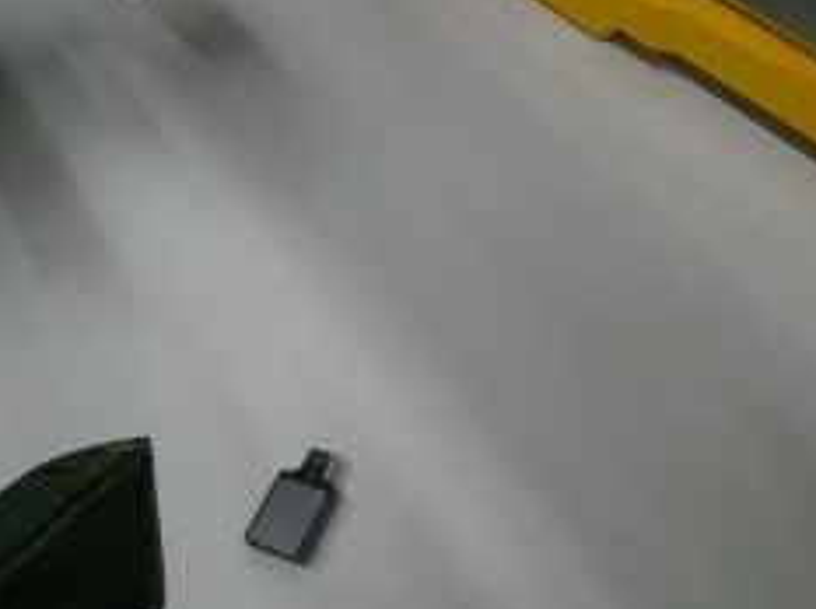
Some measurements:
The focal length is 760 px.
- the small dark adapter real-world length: 1 inch
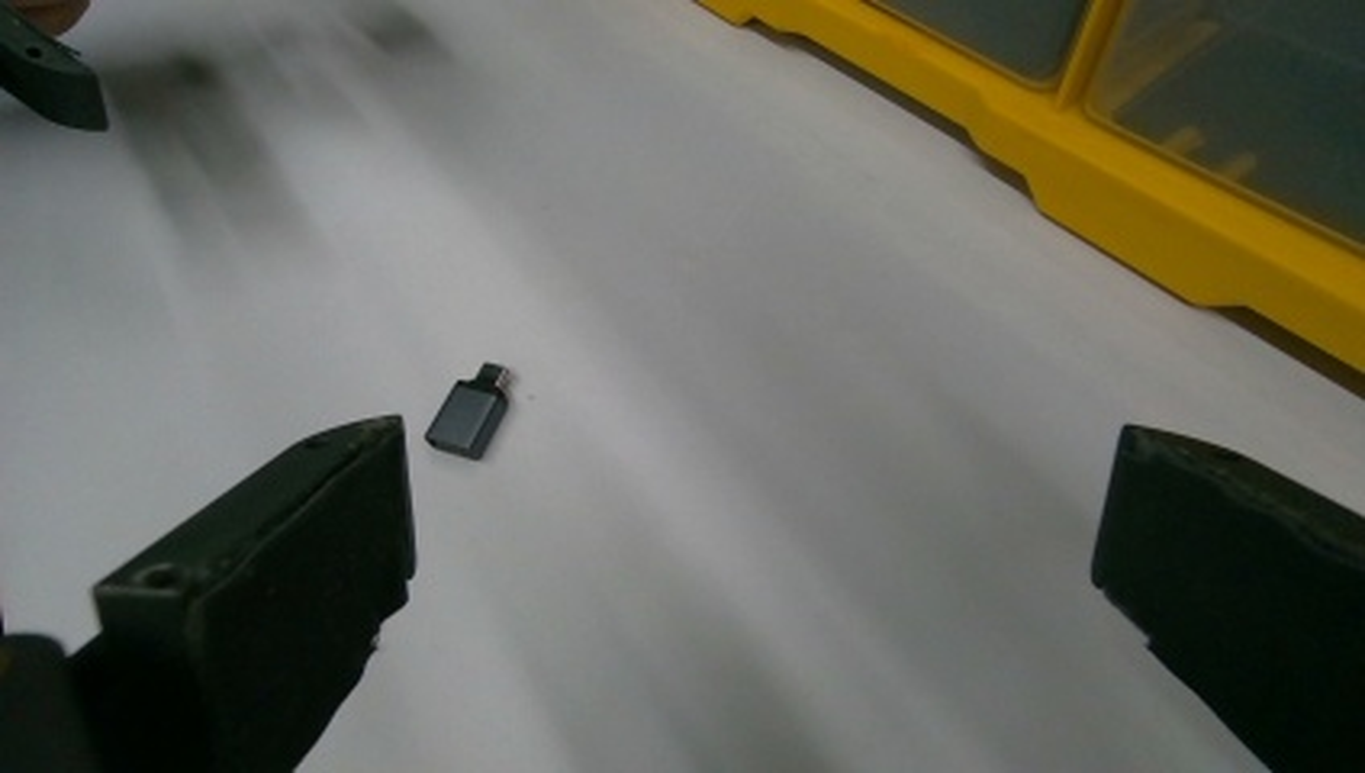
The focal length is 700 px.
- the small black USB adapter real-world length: 1 inch
